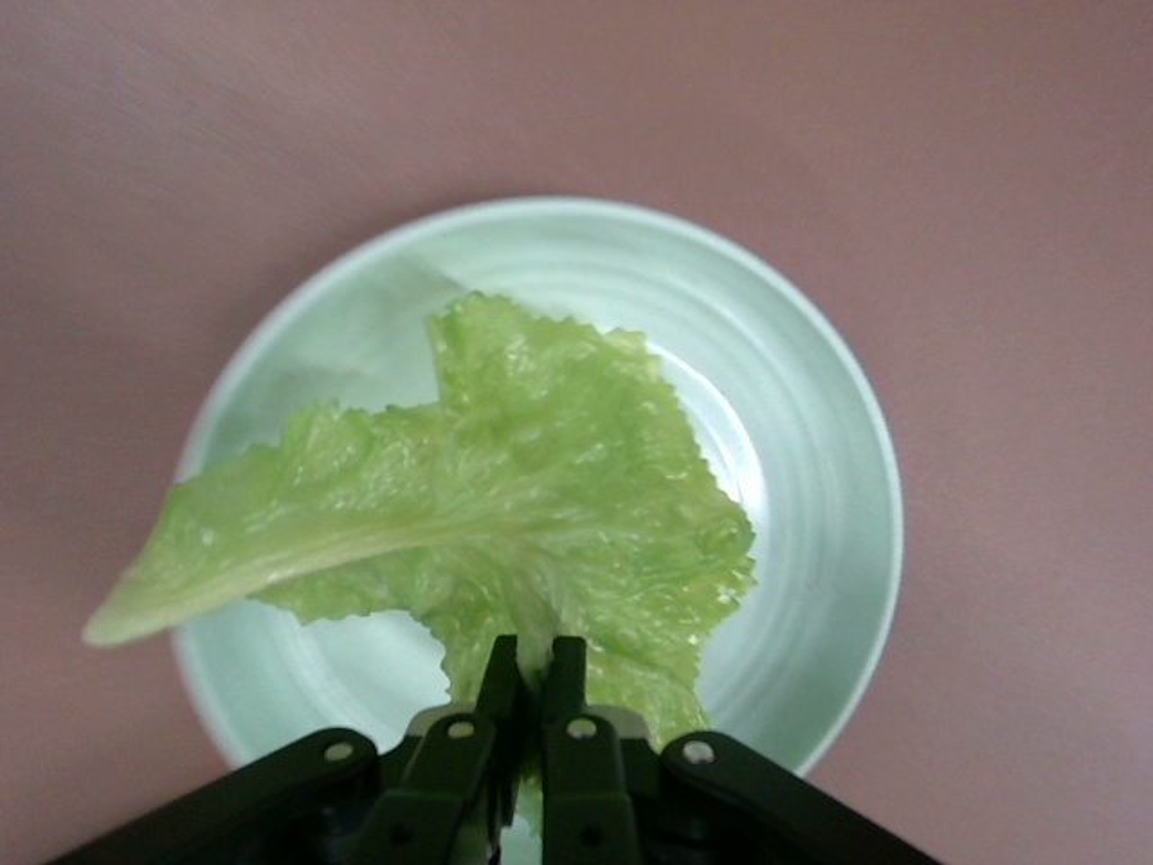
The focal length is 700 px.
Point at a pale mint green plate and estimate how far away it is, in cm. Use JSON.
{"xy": [782, 409], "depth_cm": 20.4}
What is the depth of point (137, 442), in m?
0.19
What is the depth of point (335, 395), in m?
0.19
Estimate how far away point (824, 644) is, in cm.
21.7
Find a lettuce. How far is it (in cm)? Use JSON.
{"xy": [546, 503], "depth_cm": 17.8}
